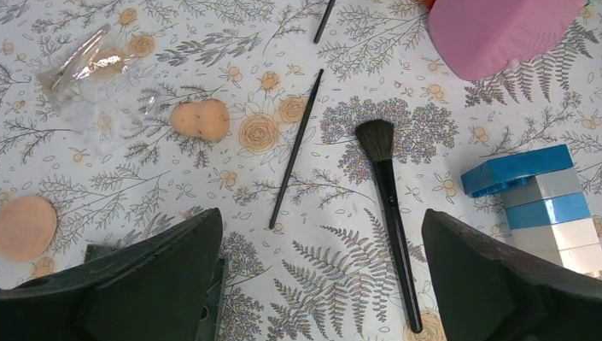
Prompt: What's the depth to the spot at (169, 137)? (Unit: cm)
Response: 36.8 centimeters

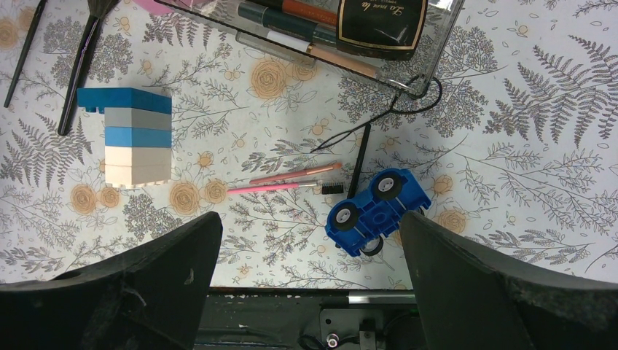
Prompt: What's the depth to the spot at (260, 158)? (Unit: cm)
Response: 35.2 centimeters

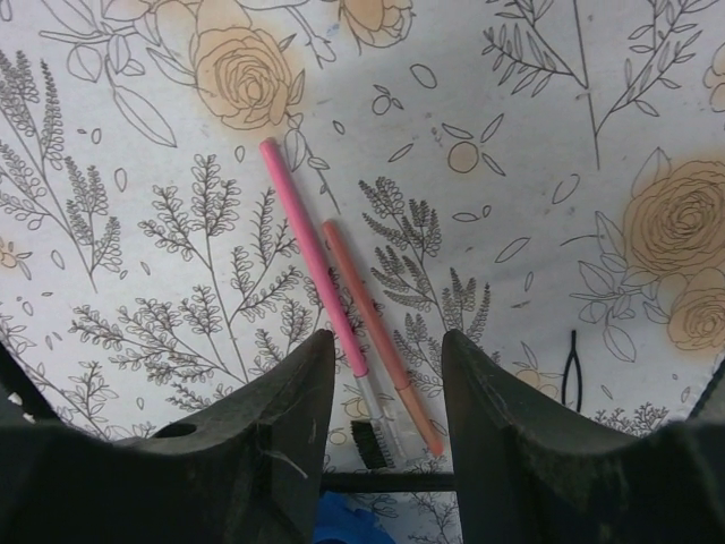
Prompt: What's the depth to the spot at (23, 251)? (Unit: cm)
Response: 16.0 centimeters

